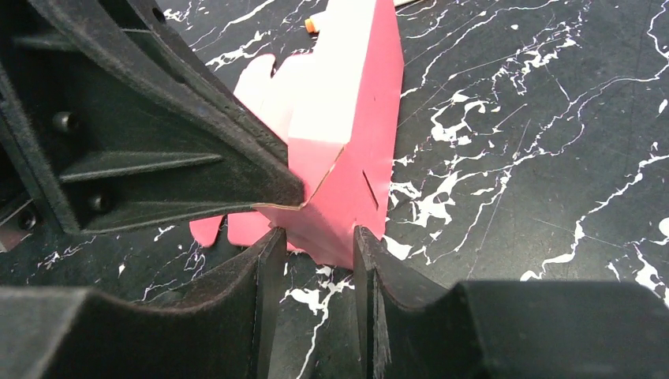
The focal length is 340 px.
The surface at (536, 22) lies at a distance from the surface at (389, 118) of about 0.142m.
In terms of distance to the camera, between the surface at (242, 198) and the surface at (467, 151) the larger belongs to the surface at (467, 151).
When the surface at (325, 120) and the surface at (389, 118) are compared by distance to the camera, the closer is the surface at (325, 120).
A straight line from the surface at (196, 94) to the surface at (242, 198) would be 0.039m long.
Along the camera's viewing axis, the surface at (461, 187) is 0.195m out.
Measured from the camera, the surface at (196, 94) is 0.116m away.
